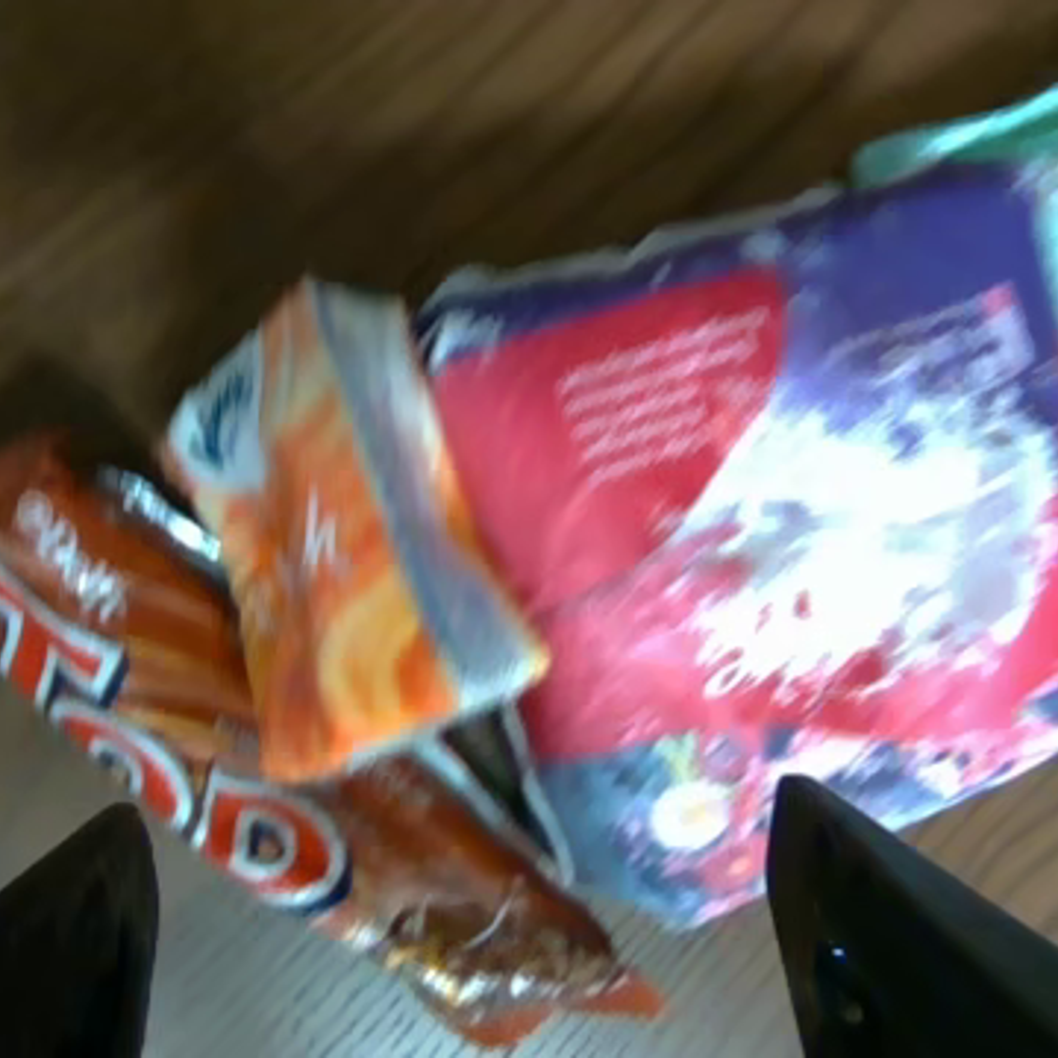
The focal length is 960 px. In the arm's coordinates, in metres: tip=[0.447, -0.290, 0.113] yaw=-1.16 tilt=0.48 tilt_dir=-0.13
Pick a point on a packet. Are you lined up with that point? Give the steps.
Packet: at (392, 645)
Going straight down, the gripper lands at: (342, 737)
Offset right in the image ≈ 0.008 m
Offset up in the image ≈ 0.015 m
Image right, in the arm's axes = (cos(yaw), sin(yaw)) = (cos(-1.16), sin(-1.16)) = (0.399, -0.917)
Image up, in the arm's axes = (-sin(yaw), cos(yaw)) = (0.917, 0.399)
Move = offset right × image right + offset up × image up = 0.008 × (0.399, -0.917) + 0.015 × (0.917, 0.399) = (0.017, -0.001) m
Target = tip + move = (0.447, -0.290) + (0.017, -0.001) = (0.464, -0.291) m
Length of the move = √(0.017² + (-0.001)²) = 0.017 m
Lined up (within 0.02 m)? 0.017 < 0.02, so yes
